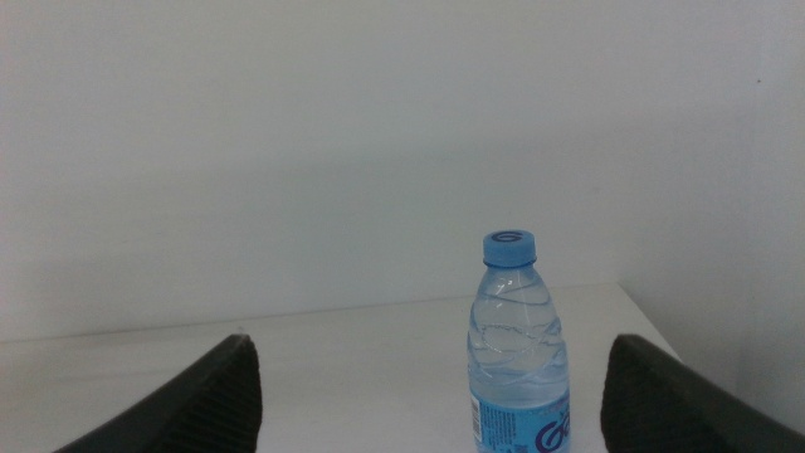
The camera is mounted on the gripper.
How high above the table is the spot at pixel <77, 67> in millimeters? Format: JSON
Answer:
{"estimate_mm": 299}
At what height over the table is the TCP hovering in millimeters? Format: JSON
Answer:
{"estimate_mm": 217}
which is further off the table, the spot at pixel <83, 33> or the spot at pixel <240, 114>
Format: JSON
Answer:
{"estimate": "spot at pixel <83, 33>"}
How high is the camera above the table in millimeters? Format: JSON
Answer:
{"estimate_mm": 283}
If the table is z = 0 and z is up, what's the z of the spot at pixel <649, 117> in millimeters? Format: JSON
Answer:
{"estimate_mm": 194}
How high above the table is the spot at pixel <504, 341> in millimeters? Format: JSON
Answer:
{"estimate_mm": 108}
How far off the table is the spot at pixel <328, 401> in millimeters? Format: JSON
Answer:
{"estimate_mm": 0}
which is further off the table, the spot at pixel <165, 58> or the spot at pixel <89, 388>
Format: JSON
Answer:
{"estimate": "spot at pixel <165, 58>"}
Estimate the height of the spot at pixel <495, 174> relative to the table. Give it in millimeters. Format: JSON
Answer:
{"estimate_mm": 148}
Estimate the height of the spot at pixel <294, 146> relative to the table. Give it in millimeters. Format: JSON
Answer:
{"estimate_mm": 198}
